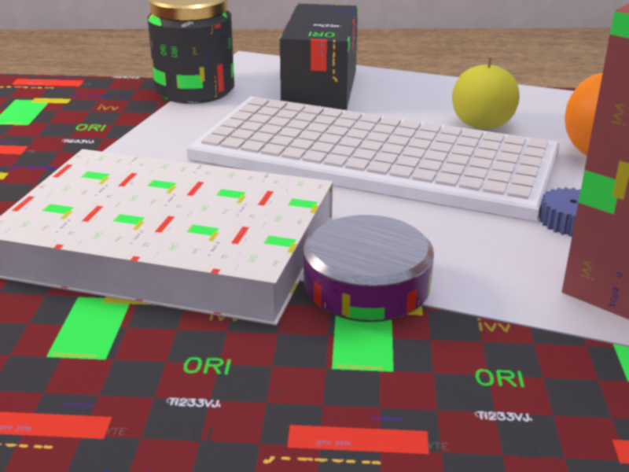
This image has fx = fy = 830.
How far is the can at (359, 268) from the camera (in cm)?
52.8
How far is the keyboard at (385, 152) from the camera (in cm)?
73.1
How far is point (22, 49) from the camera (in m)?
2.975
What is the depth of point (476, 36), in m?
3.130
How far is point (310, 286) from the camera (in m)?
0.538
